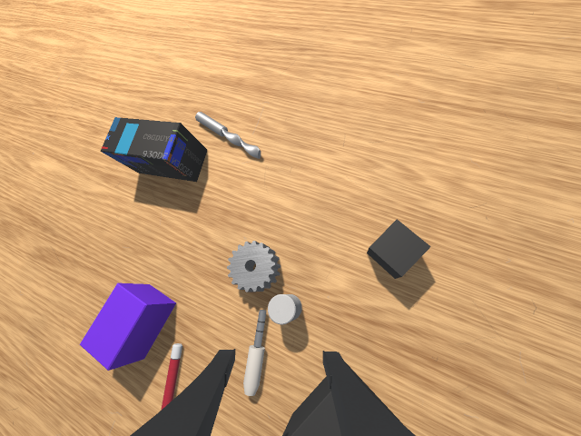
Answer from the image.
Taking depth into account, what's the distance between the pen at (172,374) and the box at (155,148)? (Unit: millimetres)
203 mm
Less than 100 mm between the lens and the plug at (255,359)? Answer yes or no.
no
Camera-wise, the box at (155,148) or the cube at (398,249), which is closer?
the cube
Quick one: depth of the block at (127,324)? (Unit: millimetres)
213 mm
how far away is the plug at (255,359) from the gear at (247,264)
(Unit: millimetres)
76 mm
How far does the camera sit from the pen at (172,374)? (Unit: millimetres)
227 mm
